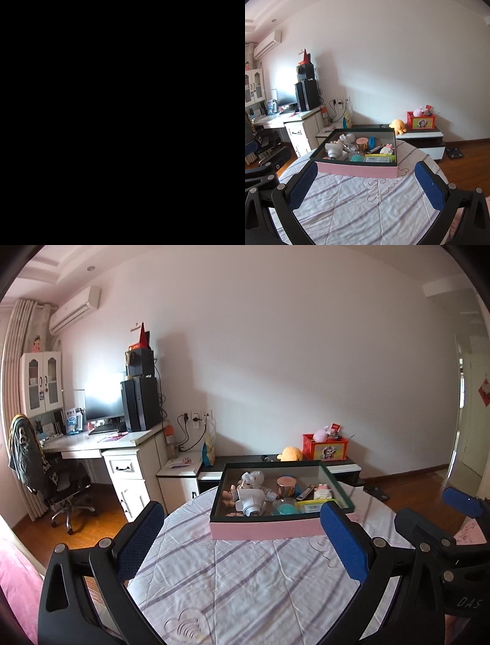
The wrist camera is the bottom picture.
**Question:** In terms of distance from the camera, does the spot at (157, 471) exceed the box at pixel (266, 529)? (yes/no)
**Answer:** yes

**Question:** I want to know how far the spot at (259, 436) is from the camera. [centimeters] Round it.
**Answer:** approx. 149 cm

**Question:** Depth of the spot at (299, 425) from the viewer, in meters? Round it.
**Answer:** approx. 1.46 m

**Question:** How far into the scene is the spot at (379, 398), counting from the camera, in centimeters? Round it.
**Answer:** approx. 136 cm

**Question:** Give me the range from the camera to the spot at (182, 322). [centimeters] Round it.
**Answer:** approx. 122 cm

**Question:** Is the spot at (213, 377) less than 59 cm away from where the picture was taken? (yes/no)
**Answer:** no

